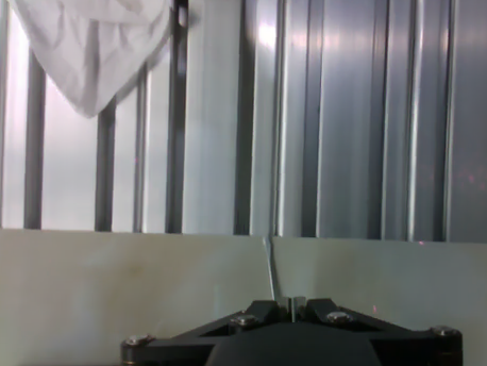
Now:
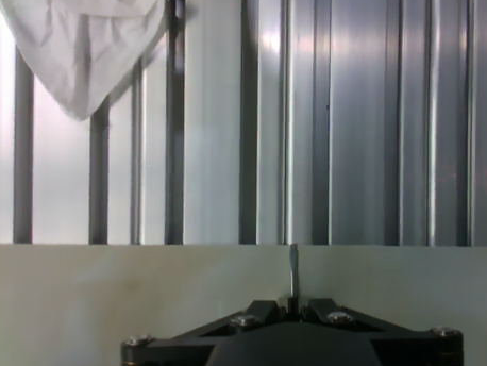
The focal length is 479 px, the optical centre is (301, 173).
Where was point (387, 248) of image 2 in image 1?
[371, 242]
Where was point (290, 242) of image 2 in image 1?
[281, 234]
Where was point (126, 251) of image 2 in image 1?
[128, 239]
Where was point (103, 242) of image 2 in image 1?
[108, 229]
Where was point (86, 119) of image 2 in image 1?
[94, 117]
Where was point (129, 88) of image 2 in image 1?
[134, 89]
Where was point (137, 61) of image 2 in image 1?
[143, 64]
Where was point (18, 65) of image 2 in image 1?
[31, 64]
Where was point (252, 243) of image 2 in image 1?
[246, 234]
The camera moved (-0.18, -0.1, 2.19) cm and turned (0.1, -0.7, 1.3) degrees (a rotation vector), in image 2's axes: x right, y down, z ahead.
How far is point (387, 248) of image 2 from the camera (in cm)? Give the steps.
Same point in image 1: (371, 242)
Lens distortion: small
With the camera's turn undone = (371, 242) rotated by (-0.1, 0.7, -1.3) degrees = (379, 241)
Disparity in x = 379 − 387 = -8 px, too small to triangulate
Depth by eye ≈ 26.3 cm
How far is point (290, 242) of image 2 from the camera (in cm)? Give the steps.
Same point in image 1: (281, 234)
Lens distortion: small
With the camera's turn undone = (281, 234) rotated by (-0.1, 0.7, -1.3) degrees = (288, 235)
Disparity in y = 235 − 242 = -7 px, too small to triangulate
Depth by eye ≈ 26.3 cm
